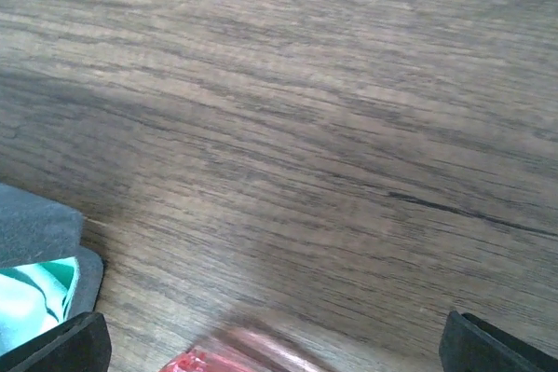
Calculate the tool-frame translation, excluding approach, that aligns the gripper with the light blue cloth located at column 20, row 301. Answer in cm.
11.2 cm left, 3.5 cm down
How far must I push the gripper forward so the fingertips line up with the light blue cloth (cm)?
5.2 cm
